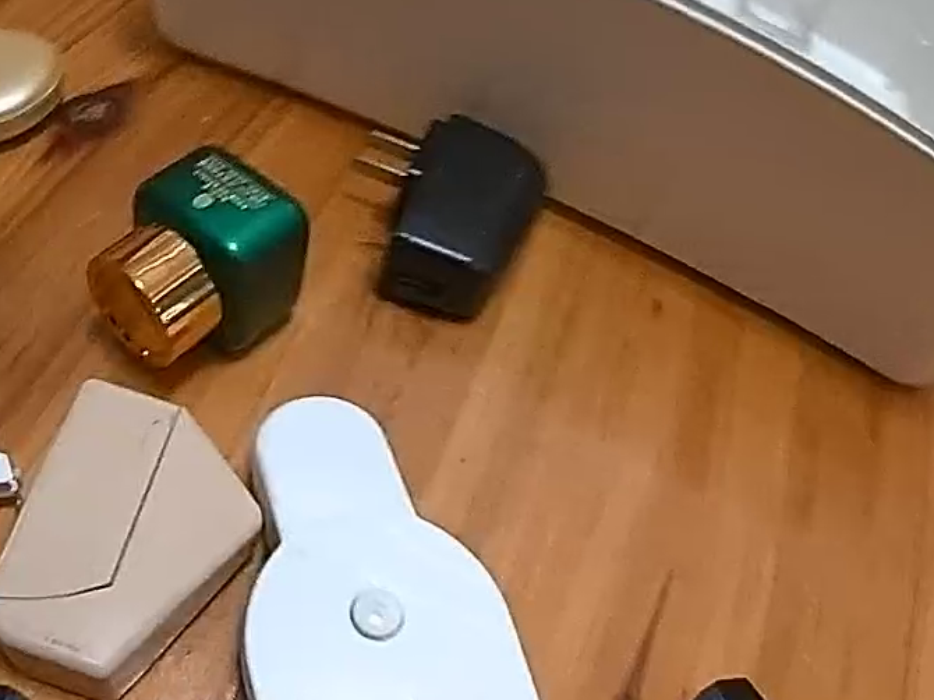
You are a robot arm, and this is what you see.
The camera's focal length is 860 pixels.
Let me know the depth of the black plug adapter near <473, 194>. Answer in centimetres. 21.4
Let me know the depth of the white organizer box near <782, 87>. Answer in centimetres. 18.0
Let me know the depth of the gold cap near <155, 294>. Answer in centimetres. 17.5
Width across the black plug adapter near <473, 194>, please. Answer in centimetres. 3.2
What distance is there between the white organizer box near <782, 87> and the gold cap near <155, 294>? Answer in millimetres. 157
